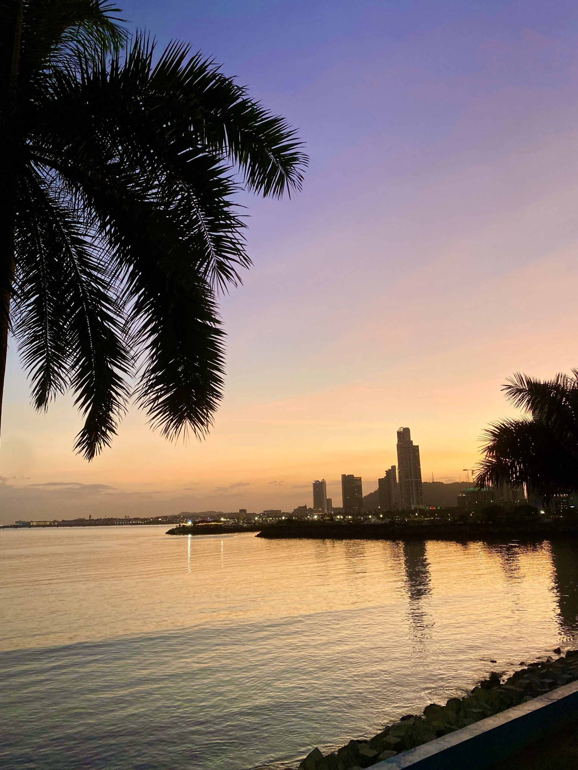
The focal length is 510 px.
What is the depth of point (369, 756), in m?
5.145
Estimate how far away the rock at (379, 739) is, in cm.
573.4
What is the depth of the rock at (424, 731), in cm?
537.5
